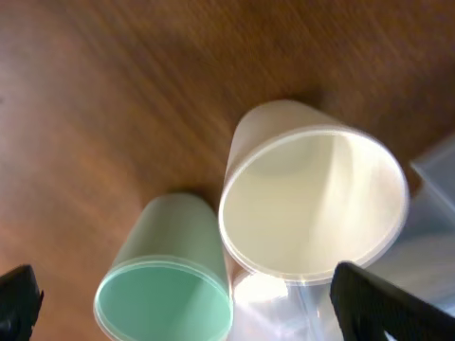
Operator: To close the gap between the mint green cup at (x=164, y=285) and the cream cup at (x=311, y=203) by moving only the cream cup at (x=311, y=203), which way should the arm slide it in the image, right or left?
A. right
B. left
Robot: B
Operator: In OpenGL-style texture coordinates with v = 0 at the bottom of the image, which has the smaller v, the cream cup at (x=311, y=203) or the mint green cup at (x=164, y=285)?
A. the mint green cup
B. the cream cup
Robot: A
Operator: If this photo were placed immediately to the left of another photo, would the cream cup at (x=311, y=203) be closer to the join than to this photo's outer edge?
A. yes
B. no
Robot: A
